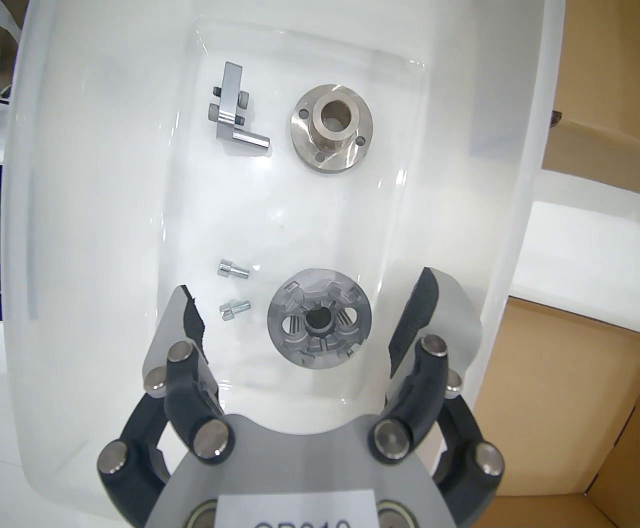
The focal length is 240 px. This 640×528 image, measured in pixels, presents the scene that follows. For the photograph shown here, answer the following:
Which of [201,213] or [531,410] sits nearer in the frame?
[201,213]

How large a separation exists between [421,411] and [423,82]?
20.6 cm

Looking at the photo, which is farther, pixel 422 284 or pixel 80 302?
pixel 80 302

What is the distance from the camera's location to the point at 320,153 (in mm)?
164

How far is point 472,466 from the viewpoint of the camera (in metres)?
0.061

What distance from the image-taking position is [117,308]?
18.1 cm

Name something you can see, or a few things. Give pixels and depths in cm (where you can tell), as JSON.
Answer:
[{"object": "clear plastic bin", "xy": [101, 151]}, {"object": "slotted round disc", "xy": [320, 324]}, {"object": "L-shaped bracket", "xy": [232, 112], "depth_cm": 14.9}, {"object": "flanged hub", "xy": [332, 128], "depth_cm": 16.2}]

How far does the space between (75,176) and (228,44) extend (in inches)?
5.72

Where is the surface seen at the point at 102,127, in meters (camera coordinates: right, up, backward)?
(-0.150, 0.096, -0.159)

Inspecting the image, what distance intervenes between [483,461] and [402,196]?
6.24 inches

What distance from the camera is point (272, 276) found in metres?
0.186

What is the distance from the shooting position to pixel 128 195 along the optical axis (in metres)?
0.169

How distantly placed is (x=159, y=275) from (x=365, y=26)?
0.777 feet

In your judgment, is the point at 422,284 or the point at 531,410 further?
the point at 531,410

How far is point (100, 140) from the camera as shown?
6.33 inches

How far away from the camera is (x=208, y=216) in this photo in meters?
0.176

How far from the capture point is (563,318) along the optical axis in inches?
7.76

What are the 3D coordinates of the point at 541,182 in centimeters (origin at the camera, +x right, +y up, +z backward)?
(18.6, 6.5, -18.3)
